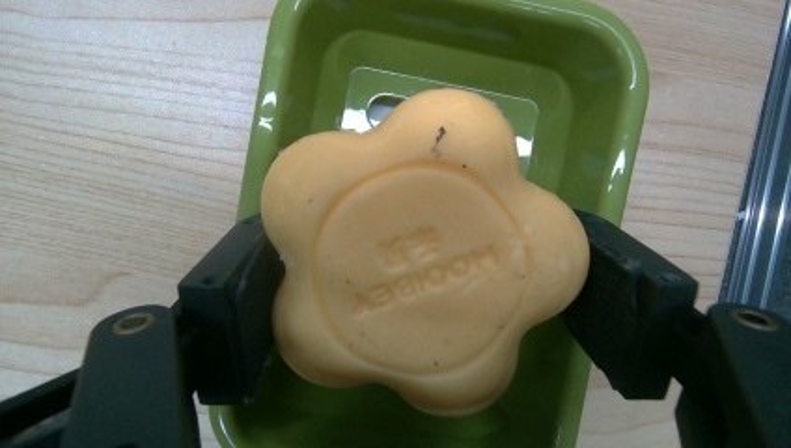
(1) Is the orange flower-shaped soap bar down or up from the green soap dish near (x=545, y=55) as it appears in the image?
Solution: down
(2) Does the orange flower-shaped soap bar span less than 9cm in width?
Solution: Yes
(3) The green soap dish near (x=545, y=55) is the target. Does the orange flower-shaped soap bar need to go farther from the camera or closer to it to reach it? Answer with one word.
Solution: farther
